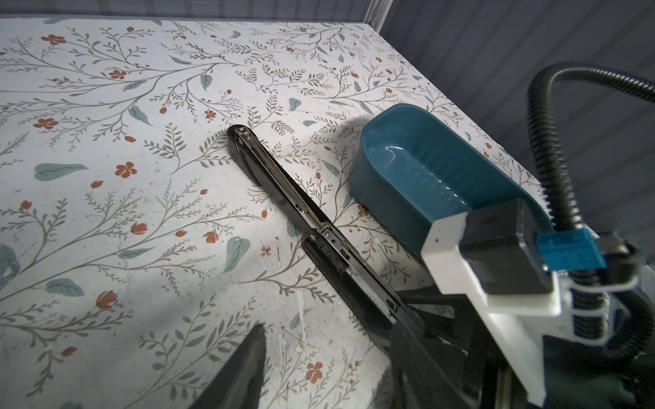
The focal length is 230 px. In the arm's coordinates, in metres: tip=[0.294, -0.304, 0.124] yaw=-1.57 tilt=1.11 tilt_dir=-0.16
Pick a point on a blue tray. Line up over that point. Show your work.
Blue tray: at (421, 178)
Going straight down, the gripper lands at: (283, 359)
Error right in the image ≈ 0.183 m
Error up in the image ≈ 0.216 m
Image right, in the arm's axes = (cos(yaw), sin(yaw)) = (cos(-1.57), sin(-1.57)) = (0.001, -1.000)
Image up, in the arm's axes = (-sin(yaw), cos(yaw)) = (1.000, 0.001)
Move = error right * image right + error up * image up = 0.183 * (0.001, -1.000) + 0.216 * (1.000, 0.001) = (0.216, -0.183) m
Target = tip + move = (0.294, -0.304) + (0.216, -0.183) = (0.510, -0.487) m
Distance to move = sqrt(0.216^2 + (-0.183)^2) = 0.283 m
Lined up before moving (within 0.02 m)? 0.283 >= 0.02, so no
